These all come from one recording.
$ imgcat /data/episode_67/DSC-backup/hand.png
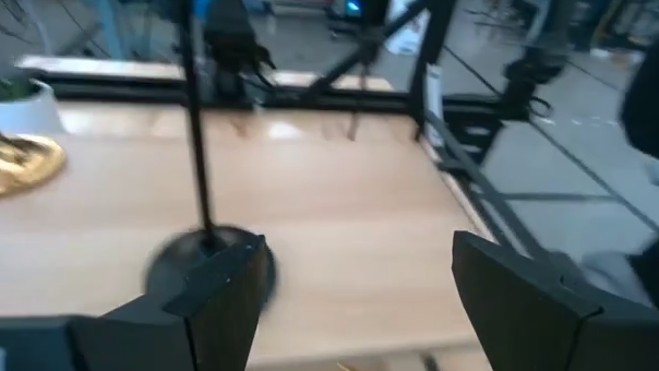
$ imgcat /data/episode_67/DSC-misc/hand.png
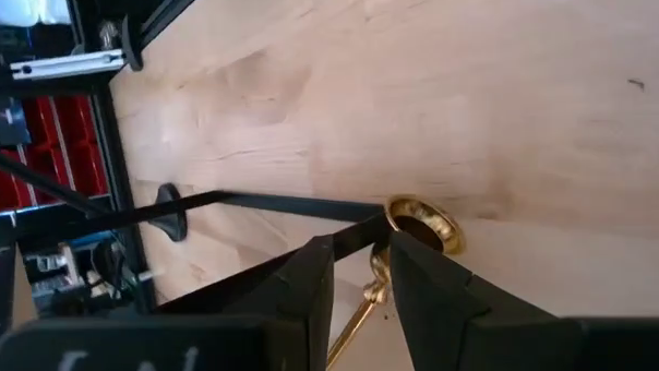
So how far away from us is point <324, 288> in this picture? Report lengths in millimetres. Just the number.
79
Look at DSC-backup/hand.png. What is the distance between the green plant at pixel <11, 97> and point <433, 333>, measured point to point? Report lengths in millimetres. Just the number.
555
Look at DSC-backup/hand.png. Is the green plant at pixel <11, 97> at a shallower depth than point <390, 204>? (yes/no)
no
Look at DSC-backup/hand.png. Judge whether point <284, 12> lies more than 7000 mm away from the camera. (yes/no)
no
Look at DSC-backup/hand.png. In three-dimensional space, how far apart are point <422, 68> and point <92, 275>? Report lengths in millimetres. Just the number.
628
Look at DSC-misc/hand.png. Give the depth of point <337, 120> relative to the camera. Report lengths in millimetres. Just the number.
180
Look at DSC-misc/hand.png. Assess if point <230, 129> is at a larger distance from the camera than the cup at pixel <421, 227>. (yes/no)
yes
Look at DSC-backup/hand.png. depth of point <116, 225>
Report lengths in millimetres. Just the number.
219
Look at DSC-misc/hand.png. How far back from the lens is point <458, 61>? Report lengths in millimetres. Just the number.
127
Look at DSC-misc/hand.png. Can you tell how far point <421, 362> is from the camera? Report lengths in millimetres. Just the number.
81
